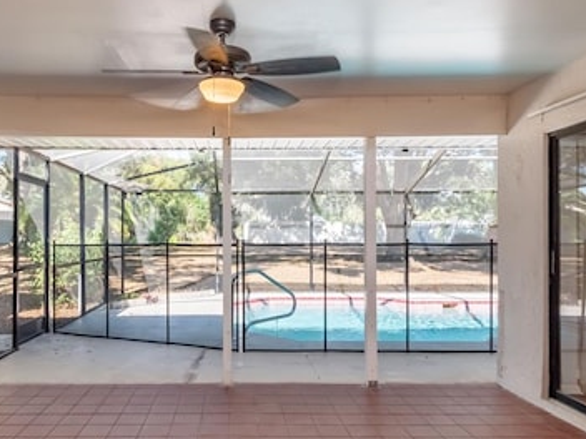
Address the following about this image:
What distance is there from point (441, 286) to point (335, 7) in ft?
17.8

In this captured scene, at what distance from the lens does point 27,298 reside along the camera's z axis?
18.3ft

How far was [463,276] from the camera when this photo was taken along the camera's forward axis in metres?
7.14

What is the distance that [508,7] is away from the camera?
2.75m

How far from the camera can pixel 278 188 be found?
7067mm

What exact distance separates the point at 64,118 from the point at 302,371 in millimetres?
3209

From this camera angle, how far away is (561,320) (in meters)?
3.99

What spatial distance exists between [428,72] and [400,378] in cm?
270

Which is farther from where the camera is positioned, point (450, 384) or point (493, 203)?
point (493, 203)

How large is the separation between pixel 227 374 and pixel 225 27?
2.90m

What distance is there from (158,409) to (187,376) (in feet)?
2.90

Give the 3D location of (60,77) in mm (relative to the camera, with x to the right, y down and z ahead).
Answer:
(-1783, -1090, 3512)

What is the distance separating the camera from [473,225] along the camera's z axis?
7.54 metres

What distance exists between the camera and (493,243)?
20.3 feet

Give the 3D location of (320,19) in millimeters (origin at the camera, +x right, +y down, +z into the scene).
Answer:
(135, -1107, 2739)

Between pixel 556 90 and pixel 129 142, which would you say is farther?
pixel 129 142

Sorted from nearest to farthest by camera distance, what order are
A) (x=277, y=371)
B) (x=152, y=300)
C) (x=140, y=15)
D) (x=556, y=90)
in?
(x=140, y=15) → (x=556, y=90) → (x=277, y=371) → (x=152, y=300)

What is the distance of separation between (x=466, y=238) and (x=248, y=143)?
3.91 metres

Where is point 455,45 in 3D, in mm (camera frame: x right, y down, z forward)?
(1004, -1102, 3262)

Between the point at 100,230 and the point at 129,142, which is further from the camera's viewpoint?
the point at 100,230

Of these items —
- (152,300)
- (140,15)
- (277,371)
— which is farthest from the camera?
(152,300)

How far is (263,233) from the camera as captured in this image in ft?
23.4

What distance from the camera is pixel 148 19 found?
2615 mm
